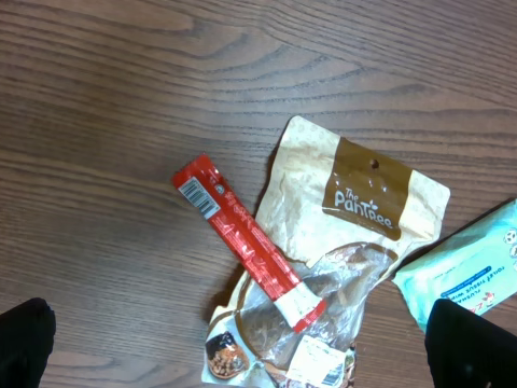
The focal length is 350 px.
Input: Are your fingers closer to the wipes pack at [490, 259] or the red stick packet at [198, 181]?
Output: red stick packet
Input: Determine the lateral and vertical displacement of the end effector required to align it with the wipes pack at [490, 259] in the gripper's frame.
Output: right by 21.7 cm; down by 10.7 cm
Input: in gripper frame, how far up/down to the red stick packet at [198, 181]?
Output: down by 3.5 cm
